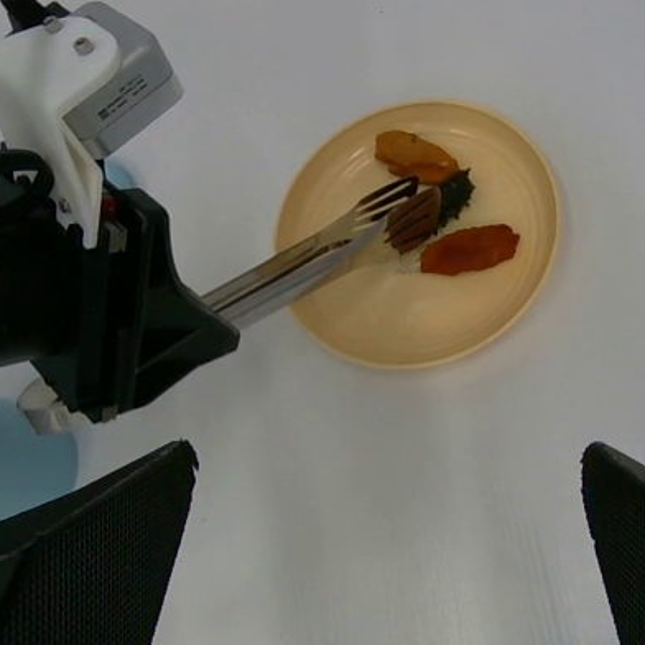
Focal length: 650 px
Hey, how wide's the food at [481, 247]? Tell me briefly.
Answer: I'd say 3.0 cm.
Need to know how long the food at [481, 247] is before moving on. Tell me briefly.
Answer: Approximately 6.5 cm.
How long would a straight line from the plate at [392, 315] to the food at [481, 247] be? Tell me briefly.
Answer: Roughly 7.6 cm in a straight line.
